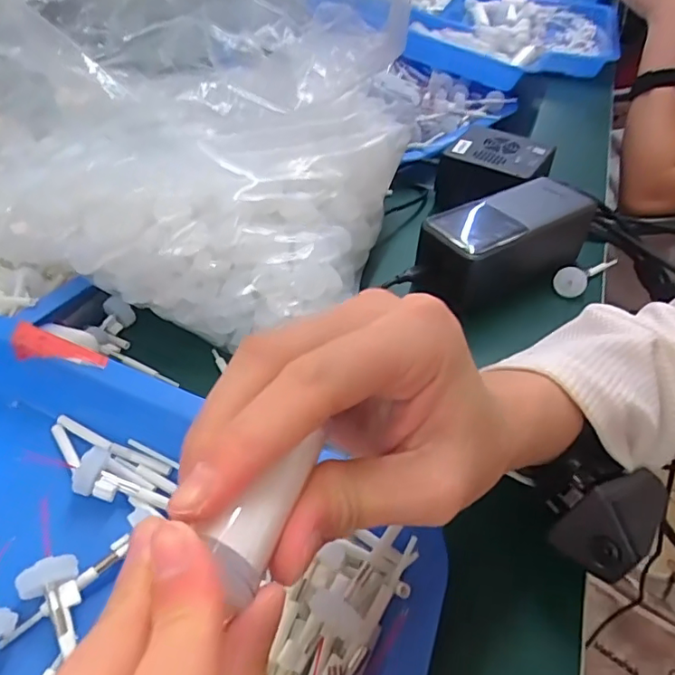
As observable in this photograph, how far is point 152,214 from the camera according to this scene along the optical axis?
306 mm

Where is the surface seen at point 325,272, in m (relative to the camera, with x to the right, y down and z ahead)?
(-0.007, -0.038, 0.321)

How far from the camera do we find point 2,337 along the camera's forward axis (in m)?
0.263

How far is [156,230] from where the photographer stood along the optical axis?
30.6cm

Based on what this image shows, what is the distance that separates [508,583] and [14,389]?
0.796 ft

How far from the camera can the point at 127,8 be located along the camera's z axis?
16.11 inches

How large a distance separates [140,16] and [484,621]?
0.456m

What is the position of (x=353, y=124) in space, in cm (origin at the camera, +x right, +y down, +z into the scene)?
(1.1, -14.2, 36.6)

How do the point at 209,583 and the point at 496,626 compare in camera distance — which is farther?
the point at 496,626

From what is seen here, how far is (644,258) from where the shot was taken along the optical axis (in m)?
0.451

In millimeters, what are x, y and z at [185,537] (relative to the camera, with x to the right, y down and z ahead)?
(-30, 40, 109)

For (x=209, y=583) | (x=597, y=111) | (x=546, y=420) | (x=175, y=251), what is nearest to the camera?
(x=209, y=583)

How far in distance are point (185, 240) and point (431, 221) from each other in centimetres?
16.1

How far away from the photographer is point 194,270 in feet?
1.021

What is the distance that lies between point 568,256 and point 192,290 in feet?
0.921

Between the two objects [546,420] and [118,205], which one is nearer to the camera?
[546,420]

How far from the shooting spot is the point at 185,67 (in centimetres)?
43.7

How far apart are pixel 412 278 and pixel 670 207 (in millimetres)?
478

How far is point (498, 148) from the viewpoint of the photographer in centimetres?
45.6

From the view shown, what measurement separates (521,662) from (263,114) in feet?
0.993

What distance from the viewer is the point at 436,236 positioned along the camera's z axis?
357 millimetres

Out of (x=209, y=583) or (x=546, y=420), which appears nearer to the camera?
(x=209, y=583)

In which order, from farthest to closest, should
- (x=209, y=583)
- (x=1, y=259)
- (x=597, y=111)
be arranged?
(x=597, y=111) → (x=1, y=259) → (x=209, y=583)
